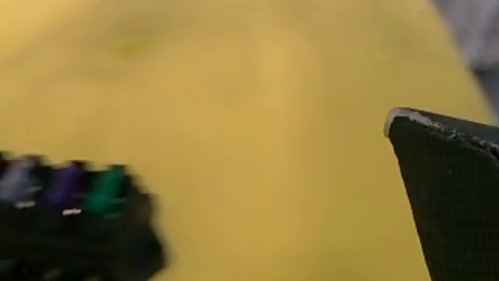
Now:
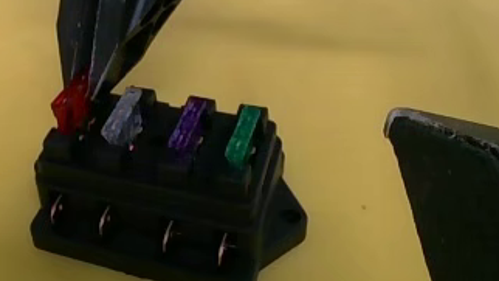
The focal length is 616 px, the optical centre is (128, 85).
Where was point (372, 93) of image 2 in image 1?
[226, 141]
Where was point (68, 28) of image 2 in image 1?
out of view
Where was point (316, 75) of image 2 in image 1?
[184, 129]
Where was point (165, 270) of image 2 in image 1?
out of view
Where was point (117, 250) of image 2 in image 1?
out of view
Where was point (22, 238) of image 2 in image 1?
out of view
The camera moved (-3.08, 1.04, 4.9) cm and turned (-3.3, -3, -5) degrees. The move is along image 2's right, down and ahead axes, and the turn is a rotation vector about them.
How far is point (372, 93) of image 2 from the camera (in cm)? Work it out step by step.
Match in image 1: (226, 141)
Lens distortion: small
Without the rotation = (226, 141) rotated by (3.3, 3, 5) degrees = (255, 116)
Parallax in x = 255 - 372 = -117 px
Pixels from centre = 255 - 128 = 127 px
Depth = (focal length · move right - pixels from centre · move ahead) / parallax = (616 · (-3.08) - 127 · 4.9) / (-117) = (-1897.28 - 622.3) / (-117) = -2519.58 / (-117) = 21.5 cm
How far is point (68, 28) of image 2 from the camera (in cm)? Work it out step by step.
Match in image 1: out of view, so can't triangulate
Estimated depth ≈ 17.3 cm
